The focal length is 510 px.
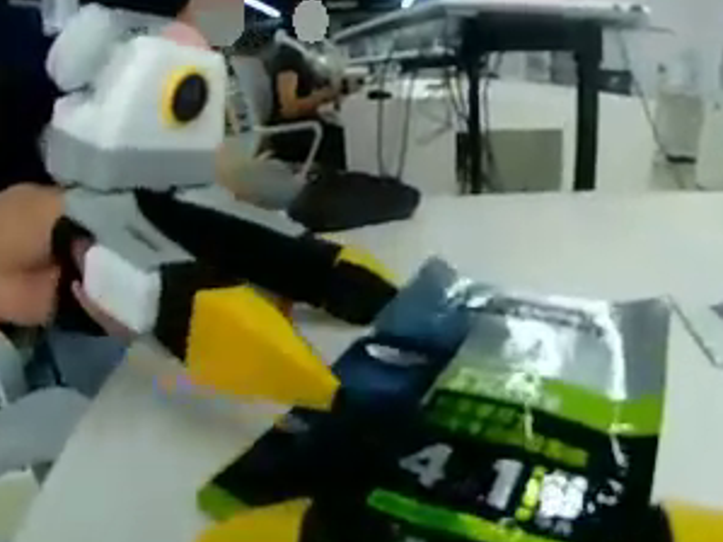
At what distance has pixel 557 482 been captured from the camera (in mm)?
122

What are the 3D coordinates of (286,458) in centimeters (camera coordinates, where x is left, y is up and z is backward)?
(2.5, -5.7, -14.9)

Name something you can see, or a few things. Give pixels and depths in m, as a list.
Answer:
- stand [538, 35]: 0.505 m

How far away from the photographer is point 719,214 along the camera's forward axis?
0.339 metres

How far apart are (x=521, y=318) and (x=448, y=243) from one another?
115 mm

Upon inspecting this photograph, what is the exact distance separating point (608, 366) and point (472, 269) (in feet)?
0.381

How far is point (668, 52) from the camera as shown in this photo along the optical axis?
359.7 cm

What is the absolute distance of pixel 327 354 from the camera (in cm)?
20.9

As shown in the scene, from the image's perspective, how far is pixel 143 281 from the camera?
147 millimetres

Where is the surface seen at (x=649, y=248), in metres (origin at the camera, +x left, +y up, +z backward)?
(-0.177, 0.016, -0.281)

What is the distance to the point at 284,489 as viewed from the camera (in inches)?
5.39

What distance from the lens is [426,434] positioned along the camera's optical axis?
0.493ft

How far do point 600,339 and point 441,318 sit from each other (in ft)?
0.227

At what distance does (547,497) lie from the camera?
11.8 cm

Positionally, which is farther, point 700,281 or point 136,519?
point 700,281

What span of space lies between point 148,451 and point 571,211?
0.328m

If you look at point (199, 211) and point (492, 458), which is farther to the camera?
point (199, 211)

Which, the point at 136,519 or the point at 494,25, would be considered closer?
the point at 136,519
